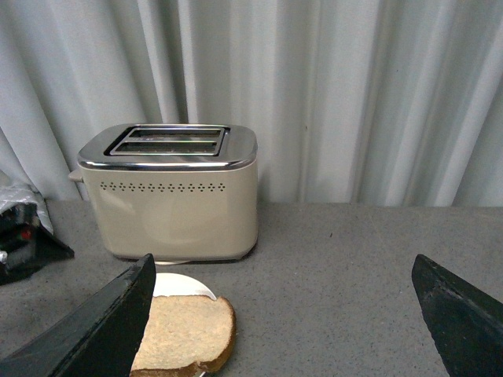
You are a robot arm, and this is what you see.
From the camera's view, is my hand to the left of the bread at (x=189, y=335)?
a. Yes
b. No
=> b. No
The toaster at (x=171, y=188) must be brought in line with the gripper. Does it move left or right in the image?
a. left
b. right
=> b. right
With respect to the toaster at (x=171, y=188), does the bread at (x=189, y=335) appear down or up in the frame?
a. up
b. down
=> b. down
